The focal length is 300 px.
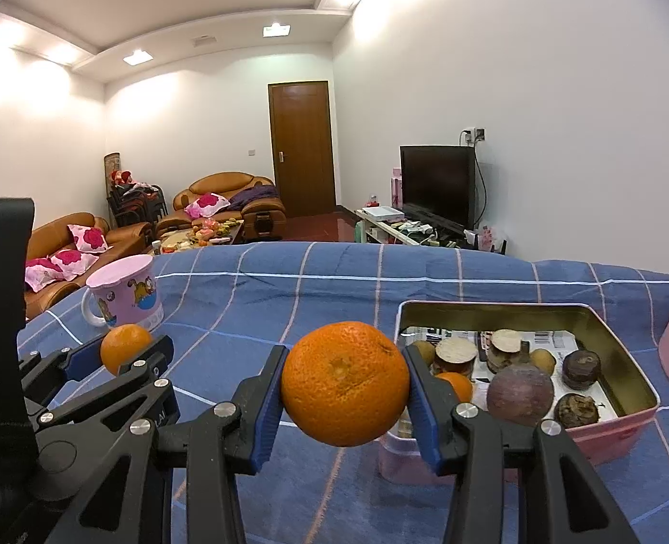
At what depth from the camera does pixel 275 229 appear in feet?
10.877

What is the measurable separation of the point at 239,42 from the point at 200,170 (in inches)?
79.54

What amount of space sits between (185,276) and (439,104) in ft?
6.354

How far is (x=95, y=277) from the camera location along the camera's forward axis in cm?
29.2

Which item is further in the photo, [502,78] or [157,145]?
[157,145]

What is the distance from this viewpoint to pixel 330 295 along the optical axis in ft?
1.062

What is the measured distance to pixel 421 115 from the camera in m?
1.919

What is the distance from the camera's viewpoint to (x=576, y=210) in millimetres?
888

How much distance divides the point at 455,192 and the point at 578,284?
1396 millimetres

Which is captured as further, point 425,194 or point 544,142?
point 425,194

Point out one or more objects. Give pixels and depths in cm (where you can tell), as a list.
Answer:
- larger orange (346,383): 8.6 cm
- pink tin (627,420)

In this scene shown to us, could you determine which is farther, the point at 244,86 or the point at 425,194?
the point at 244,86

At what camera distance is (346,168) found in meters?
3.995

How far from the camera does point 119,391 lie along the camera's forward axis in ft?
0.313

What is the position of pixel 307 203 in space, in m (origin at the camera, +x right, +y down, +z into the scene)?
(-0.415, -1.046, 4.445)

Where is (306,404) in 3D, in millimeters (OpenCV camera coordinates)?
(-9, 41, 85)

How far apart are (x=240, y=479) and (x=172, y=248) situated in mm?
1964

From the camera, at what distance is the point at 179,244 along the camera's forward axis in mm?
1880
